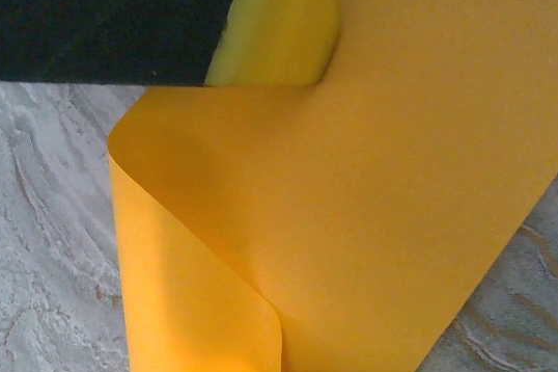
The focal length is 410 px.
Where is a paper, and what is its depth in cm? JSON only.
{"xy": [361, 197], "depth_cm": 9.0}
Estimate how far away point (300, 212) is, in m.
0.097
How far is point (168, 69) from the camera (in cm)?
6.2
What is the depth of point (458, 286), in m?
0.081
